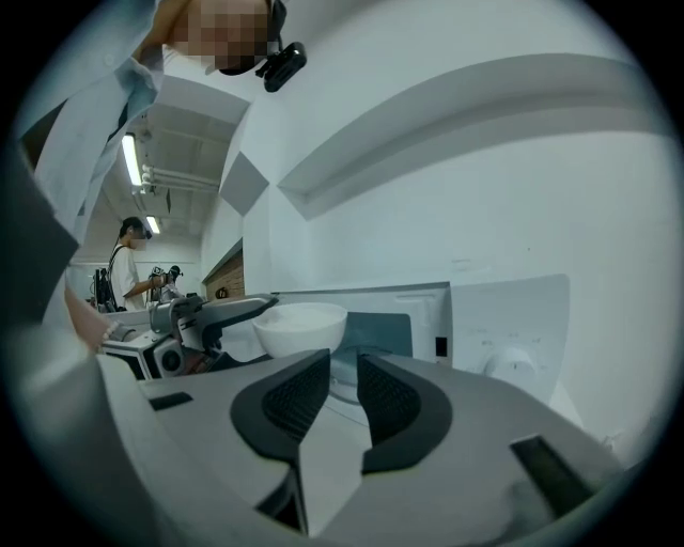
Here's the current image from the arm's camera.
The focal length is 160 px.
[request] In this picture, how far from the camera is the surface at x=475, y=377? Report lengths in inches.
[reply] 2.2 inches
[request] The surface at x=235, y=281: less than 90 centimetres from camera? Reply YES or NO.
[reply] NO
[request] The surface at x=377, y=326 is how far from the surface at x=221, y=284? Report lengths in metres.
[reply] 2.647 metres
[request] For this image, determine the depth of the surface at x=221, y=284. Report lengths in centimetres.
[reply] 218.8 centimetres
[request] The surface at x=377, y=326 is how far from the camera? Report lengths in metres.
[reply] 0.472 metres
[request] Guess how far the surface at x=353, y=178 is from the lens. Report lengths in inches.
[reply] 22.0 inches
